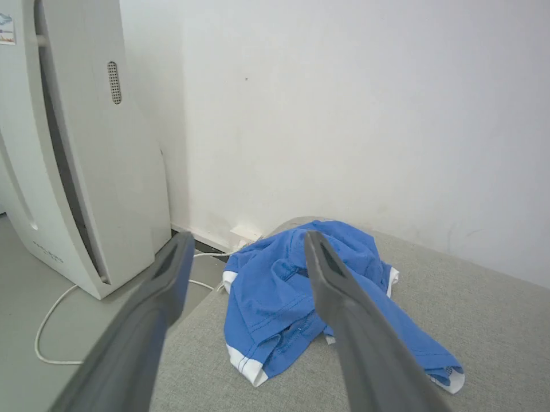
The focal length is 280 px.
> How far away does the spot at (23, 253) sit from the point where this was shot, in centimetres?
92.8 centimetres
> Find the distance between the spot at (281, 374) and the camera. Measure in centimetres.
27.5 centimetres
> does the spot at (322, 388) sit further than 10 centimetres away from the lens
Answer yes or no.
yes
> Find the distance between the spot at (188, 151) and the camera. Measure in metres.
0.856 metres
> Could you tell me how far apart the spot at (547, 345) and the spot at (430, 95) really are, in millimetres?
412 millimetres
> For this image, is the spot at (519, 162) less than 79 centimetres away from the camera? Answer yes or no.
yes
